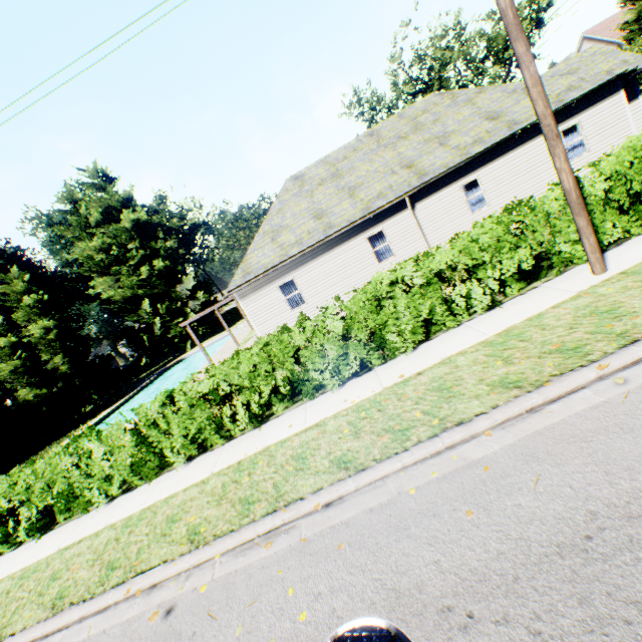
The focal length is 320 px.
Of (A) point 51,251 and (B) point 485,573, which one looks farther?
(A) point 51,251

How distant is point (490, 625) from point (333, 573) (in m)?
1.58

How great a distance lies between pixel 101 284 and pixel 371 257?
3658 cm

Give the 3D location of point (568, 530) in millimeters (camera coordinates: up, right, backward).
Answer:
(-1768, 2090, -2713)

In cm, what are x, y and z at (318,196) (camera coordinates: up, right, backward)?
(686, -14, -1764)

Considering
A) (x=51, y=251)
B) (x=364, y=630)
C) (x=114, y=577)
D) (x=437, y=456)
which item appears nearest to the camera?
(x=364, y=630)

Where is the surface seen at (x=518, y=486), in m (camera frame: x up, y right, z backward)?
(-1.69, 2.02, -3.28)

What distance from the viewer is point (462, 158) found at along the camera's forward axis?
14883 millimetres

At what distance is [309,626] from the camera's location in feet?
10.0

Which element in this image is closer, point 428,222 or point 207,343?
point 428,222

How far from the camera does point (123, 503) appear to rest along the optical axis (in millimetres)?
7609

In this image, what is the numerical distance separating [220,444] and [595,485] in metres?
7.02

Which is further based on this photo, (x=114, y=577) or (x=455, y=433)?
(x=114, y=577)

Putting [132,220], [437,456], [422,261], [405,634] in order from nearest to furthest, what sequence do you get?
[405,634], [437,456], [422,261], [132,220]

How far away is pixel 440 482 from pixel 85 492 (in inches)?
344

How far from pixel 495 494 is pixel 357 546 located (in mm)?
1591

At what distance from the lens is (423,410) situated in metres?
5.02

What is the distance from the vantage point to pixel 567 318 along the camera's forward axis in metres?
5.33

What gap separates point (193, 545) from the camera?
4863mm

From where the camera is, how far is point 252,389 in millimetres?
7477

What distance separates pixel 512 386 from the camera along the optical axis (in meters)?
4.50

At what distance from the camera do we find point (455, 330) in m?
7.06

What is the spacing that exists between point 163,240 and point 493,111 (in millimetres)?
35445
